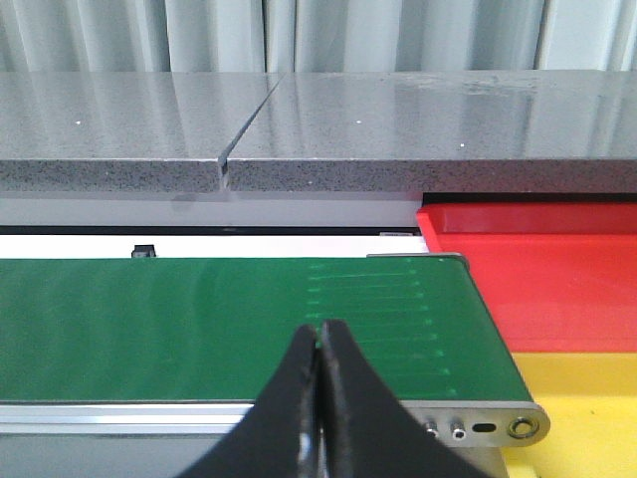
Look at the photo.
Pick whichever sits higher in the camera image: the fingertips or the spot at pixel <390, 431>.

The fingertips

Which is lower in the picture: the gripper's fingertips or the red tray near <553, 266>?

The gripper's fingertips

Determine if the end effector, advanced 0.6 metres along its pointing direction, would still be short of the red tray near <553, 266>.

No

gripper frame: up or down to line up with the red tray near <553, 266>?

Down

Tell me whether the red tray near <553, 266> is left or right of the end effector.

right

